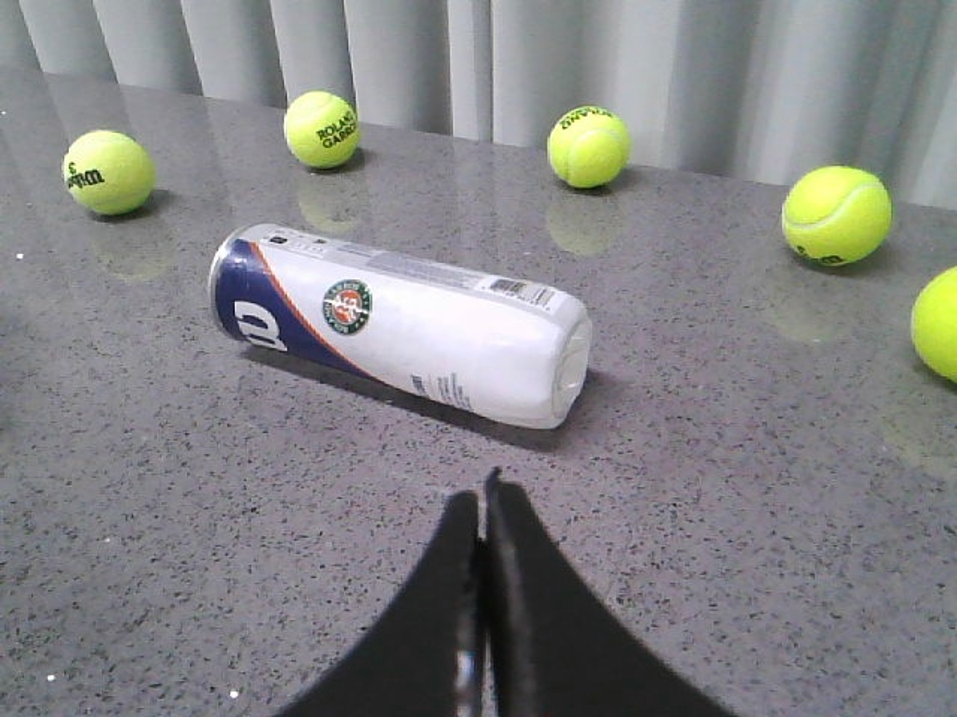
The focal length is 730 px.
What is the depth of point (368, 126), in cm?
79.4
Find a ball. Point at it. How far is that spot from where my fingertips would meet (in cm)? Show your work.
Where the fingertips would meet: at (492, 543), depth ≈ 11.7 cm
Ball: at (589, 142), depth ≈ 59.9 cm
Forward = object depth − fingertip depth = 59.9 − 11.7 = 48.2 cm
Right of the fingertips ≈ 9.1 cm
Down from the fingertips ≈ -19.3 cm
Total distance = √(forward² + right² + down²) = √(48.2² + 9.1² + (-19.3)²) = 52.7 cm
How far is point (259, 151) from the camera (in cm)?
74.0
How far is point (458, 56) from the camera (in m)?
0.718
